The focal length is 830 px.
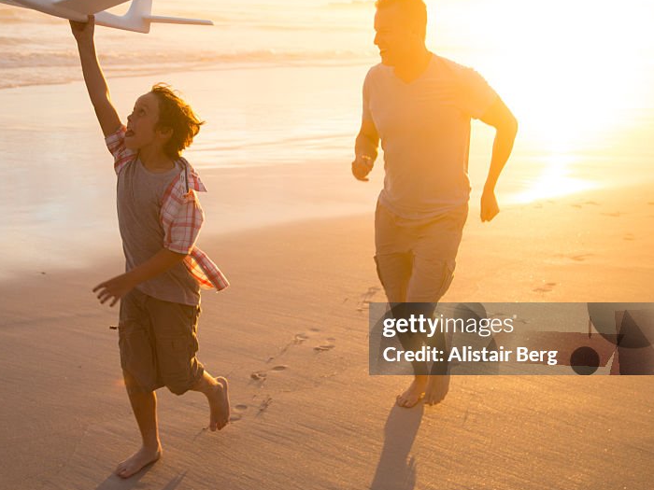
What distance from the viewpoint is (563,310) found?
5313 millimetres

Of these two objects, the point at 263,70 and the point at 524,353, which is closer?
the point at 524,353

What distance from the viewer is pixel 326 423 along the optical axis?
387 cm

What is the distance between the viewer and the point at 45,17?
36.8 meters

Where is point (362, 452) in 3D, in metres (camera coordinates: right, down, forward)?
(0.15, 0.91, 3.64)

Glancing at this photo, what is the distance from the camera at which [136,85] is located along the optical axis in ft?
58.0

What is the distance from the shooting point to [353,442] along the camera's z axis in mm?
3720

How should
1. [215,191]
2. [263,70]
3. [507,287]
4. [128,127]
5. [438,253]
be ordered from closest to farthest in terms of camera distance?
[128,127] → [438,253] → [507,287] → [215,191] → [263,70]

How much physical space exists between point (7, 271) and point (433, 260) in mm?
3378

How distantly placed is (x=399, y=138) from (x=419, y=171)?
0.18 meters

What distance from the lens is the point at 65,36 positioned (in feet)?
96.0

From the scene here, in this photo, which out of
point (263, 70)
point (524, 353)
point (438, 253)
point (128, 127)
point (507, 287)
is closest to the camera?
point (128, 127)

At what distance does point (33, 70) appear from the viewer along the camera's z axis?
66.5 feet

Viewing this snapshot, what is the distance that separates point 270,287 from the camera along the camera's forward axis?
18.9 ft

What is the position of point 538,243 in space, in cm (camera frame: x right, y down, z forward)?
(171, -2, 682)

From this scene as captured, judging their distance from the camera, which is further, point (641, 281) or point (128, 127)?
point (641, 281)

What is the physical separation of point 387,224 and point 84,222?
13.0 feet

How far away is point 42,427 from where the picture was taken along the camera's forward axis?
3.71 metres

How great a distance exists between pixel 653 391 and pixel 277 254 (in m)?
3.14

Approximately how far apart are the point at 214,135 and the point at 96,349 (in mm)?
7803

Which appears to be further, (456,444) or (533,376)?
(533,376)

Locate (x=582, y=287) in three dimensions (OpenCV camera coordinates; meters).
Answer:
(1.74, 0.29, 5.76)

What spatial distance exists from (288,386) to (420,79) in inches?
65.1
